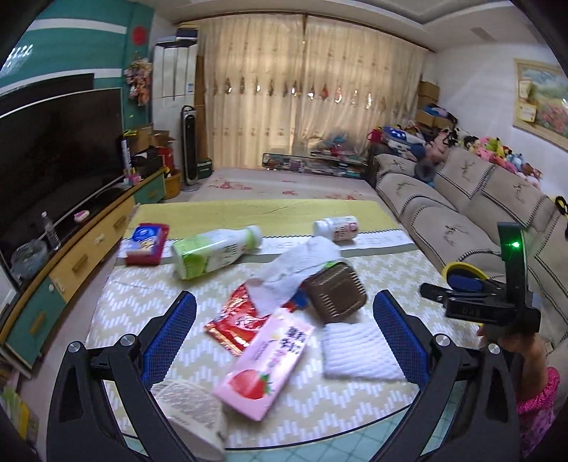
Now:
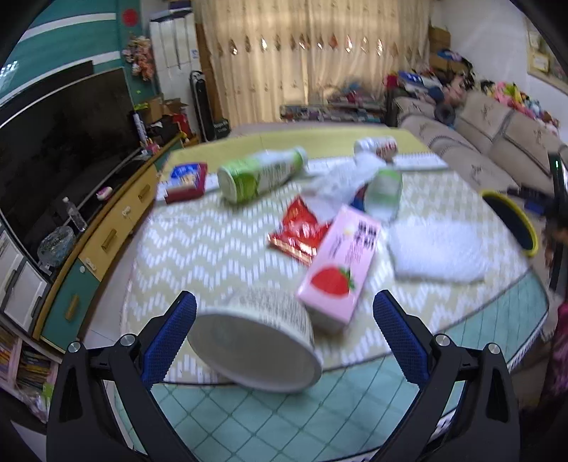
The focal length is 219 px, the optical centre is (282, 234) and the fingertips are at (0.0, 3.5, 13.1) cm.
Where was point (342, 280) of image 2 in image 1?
[259, 384]
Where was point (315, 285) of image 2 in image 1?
[232, 387]
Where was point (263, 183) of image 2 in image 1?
[212, 264]
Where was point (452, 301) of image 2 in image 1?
[380, 399]
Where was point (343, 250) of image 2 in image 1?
[266, 355]
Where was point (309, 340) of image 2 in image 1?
[217, 435]
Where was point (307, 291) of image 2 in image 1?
[224, 391]
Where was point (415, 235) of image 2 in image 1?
[348, 336]
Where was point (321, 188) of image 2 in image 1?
[267, 277]
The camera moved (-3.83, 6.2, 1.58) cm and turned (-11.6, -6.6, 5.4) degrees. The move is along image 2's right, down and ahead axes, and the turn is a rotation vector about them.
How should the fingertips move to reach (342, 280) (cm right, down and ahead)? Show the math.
Same point in image 1: (259, 384)
Lens distortion: too large to triangulate
Depth by eye: about 16.9 cm
Right of the camera: about 4.9 cm
Down from the camera: about 3.7 cm
Offset = (right, down, depth) - fingertips = (4.9, 3.7, 16.9) - (0.0, 3.5, 13.1) = (4.9, 0.2, 3.8) cm
Between the fingers? no
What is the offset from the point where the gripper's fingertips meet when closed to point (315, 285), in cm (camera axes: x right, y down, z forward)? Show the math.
Same point in image 1: (232, 387)
Lens distortion: too large to triangulate
Depth by eye: about 16.5 cm
Right of the camera = (x - centre x) * depth / focal length = (315 - 282) * 16.5 / 219 = 2.5 cm
Down from the camera = (y - centre y) * depth / focal length = (285 - 234) * 16.5 / 219 = 3.8 cm
Offset = (right, down, depth) - fingertips = (2.5, 3.8, 16.5) - (0.0, 3.5, 13.1) = (2.5, 0.3, 3.4) cm
Between the fingers? no
